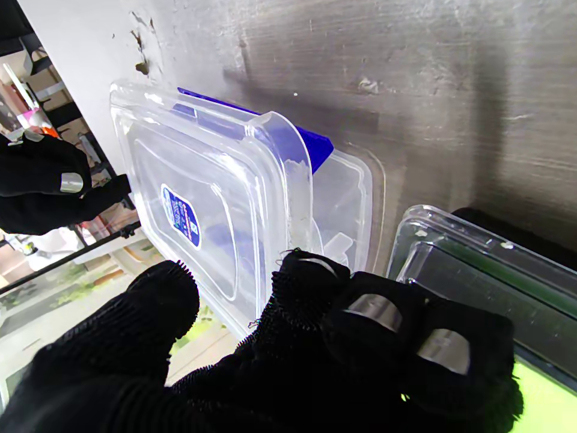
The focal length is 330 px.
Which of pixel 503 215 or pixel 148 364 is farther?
pixel 503 215

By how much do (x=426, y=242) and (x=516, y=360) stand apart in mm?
50

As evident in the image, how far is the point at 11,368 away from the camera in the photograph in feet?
1.879

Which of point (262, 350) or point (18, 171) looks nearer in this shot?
point (262, 350)

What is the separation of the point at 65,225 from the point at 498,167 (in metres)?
0.285

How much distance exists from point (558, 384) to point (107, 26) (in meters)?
0.456

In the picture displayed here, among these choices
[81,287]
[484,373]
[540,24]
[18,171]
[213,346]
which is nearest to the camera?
[484,373]

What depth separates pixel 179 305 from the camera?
10.2 cm

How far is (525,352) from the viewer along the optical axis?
120mm

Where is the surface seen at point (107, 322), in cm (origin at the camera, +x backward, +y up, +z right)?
(-8.6, -3.0, -5.1)

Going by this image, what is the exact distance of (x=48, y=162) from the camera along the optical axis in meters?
0.218

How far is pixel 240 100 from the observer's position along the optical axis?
0.253 meters

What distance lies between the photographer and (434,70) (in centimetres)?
14.4

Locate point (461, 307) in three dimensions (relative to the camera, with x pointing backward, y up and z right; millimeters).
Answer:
(-101, -26, 49)

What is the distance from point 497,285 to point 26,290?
1.089 metres

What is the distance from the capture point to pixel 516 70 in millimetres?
125

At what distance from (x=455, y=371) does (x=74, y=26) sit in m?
0.554

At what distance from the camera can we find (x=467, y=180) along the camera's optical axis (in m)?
0.159

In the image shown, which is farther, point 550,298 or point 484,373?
point 550,298

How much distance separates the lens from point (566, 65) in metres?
0.116

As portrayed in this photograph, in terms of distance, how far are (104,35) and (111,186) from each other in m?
0.226

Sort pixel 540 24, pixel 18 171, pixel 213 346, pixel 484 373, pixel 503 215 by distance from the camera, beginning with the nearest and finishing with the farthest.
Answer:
1. pixel 484 373
2. pixel 540 24
3. pixel 503 215
4. pixel 18 171
5. pixel 213 346

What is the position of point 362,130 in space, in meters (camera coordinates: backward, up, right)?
(-0.186, 0.046, 0.039)
